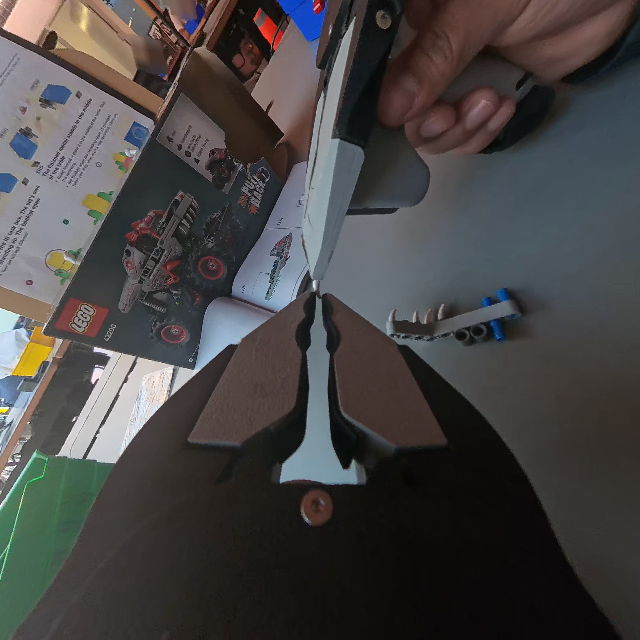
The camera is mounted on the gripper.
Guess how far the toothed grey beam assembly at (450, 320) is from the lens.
About 15.0 cm
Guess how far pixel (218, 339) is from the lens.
About 28.7 cm
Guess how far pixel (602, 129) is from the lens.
About 14.2 cm
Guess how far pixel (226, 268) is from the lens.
About 32.4 cm
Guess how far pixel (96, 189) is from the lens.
About 35.3 cm
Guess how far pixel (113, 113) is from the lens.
About 36.0 cm
